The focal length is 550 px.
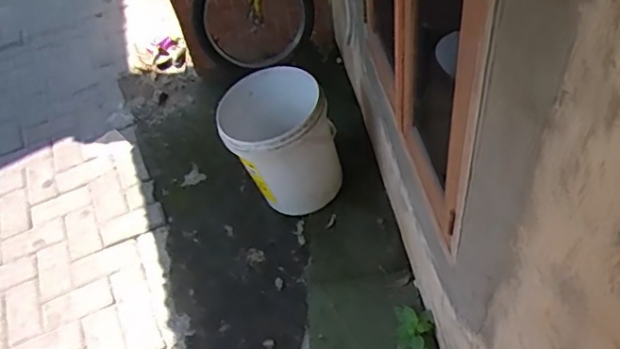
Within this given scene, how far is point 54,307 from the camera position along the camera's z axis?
209.2cm

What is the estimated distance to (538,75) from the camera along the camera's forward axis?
591 mm

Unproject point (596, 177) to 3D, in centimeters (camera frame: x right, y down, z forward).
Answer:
(27.2, 0.3, 51.3)

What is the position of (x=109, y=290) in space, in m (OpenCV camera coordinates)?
(-0.719, 0.420, 2.015)

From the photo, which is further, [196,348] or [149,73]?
[149,73]

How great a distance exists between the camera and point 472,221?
939 millimetres

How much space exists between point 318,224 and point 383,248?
25.3cm

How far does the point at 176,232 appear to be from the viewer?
2.01 metres

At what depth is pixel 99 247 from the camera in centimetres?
217.3

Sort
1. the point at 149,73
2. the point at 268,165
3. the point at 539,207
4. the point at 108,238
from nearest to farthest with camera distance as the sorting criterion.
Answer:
the point at 539,207, the point at 268,165, the point at 108,238, the point at 149,73

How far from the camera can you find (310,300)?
1.68 meters

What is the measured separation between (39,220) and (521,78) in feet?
7.92

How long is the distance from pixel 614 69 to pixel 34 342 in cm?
208.9

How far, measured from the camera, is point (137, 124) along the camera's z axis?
247.2 cm

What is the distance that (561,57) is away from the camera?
0.54 metres

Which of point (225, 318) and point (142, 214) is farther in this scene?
point (142, 214)

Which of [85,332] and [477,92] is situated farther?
[85,332]

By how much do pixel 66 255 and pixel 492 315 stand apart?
1.86 metres

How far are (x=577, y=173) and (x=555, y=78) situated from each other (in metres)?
0.10

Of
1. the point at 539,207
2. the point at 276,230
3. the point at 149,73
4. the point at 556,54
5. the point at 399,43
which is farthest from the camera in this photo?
the point at 149,73

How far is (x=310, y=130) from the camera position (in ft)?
5.19

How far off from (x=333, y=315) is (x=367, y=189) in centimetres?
43.9

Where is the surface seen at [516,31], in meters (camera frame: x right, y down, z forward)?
(0.234, -0.162, 0.620)
